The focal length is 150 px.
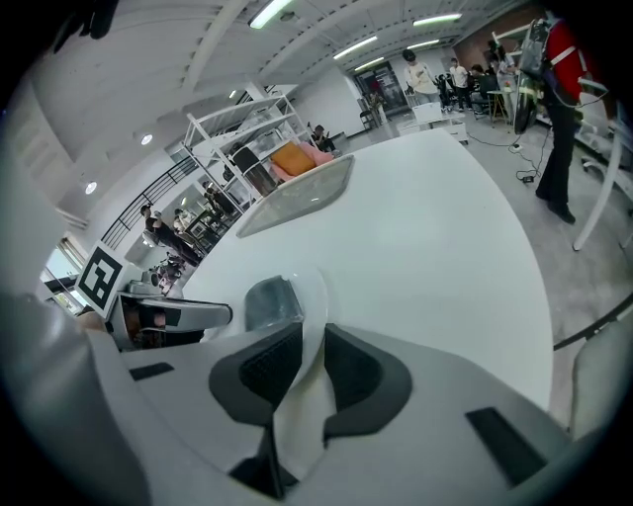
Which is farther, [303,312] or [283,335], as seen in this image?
[303,312]

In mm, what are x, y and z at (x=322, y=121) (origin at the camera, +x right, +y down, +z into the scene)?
(253, -4677, 4419)

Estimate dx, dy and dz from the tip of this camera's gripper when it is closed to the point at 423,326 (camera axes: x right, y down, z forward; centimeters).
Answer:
(7.7, -0.3, -2.9)

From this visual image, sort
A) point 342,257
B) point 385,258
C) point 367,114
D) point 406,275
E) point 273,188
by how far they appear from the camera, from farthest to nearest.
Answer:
point 367,114, point 273,188, point 342,257, point 385,258, point 406,275

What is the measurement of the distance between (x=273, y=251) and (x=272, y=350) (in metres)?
0.195

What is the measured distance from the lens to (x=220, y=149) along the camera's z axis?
1.496m

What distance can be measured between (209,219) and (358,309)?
12.983 ft

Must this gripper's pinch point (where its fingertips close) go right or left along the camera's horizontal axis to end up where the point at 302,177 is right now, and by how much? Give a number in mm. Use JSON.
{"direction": "left", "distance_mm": 43}

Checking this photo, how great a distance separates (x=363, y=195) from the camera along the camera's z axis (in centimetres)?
21.7

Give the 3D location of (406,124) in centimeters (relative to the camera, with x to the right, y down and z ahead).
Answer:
(135.3, -189.5, 163.9)

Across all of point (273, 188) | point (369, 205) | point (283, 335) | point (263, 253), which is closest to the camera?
point (283, 335)

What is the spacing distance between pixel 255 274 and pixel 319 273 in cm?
12.7

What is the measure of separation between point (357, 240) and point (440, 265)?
0.086 metres

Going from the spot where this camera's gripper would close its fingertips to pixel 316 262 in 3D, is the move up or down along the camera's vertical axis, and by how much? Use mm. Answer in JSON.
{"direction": "up", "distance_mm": 38}

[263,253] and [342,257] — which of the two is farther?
[263,253]

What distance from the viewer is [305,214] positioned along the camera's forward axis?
28.0cm

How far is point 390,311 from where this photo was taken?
3.82 inches

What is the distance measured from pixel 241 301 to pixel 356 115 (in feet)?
20.682

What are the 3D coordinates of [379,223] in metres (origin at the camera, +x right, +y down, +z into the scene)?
(0.072, -0.030, 0.160)

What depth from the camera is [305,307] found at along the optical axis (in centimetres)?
13.8

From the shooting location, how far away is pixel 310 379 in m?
0.089

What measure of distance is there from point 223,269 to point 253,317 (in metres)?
0.261

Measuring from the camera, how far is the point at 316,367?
3.74 inches

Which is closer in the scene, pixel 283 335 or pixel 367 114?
pixel 283 335

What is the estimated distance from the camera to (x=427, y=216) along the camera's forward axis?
0.423 ft

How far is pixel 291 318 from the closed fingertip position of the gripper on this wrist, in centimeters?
2.9

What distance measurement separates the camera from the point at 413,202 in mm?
152
